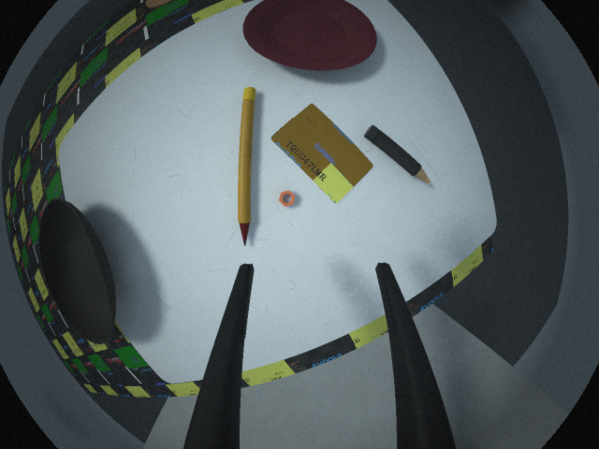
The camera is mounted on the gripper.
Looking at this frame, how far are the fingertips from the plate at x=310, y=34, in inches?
Roughly 9.3 inches.
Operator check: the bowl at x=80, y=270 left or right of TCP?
Left.
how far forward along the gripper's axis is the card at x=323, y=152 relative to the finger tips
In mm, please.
Roughly 109 millimetres.
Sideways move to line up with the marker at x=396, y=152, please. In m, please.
Right: 0.080 metres.
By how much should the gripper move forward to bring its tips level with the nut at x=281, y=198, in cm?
Roughly 7.6 centimetres.
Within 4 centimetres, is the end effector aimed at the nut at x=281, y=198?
Yes.
